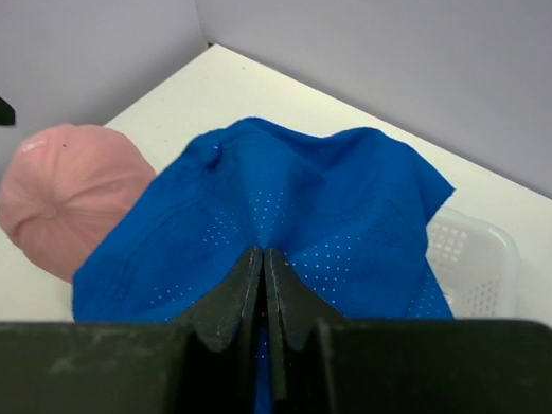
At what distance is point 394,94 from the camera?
0.659 metres

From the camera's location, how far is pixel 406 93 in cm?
64.0

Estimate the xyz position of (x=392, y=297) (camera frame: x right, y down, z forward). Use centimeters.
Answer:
(4.6, 3.5, 16.6)

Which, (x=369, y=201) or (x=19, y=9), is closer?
(x=369, y=201)

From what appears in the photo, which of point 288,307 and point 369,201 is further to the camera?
point 369,201

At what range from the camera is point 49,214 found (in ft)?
1.299

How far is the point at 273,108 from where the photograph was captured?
757 millimetres

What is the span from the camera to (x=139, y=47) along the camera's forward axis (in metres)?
0.811

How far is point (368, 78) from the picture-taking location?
675 millimetres

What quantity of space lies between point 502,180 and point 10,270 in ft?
2.451

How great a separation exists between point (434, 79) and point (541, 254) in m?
0.271

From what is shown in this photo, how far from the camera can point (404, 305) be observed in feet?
0.550

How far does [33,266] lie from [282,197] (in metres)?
0.593

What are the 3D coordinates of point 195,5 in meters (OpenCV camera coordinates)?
(-0.170, -0.425, 0.861)

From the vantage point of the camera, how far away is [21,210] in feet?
1.322

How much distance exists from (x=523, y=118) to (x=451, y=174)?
0.126 metres

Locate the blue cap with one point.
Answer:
[277,192]

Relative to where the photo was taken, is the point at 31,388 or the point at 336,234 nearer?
the point at 31,388
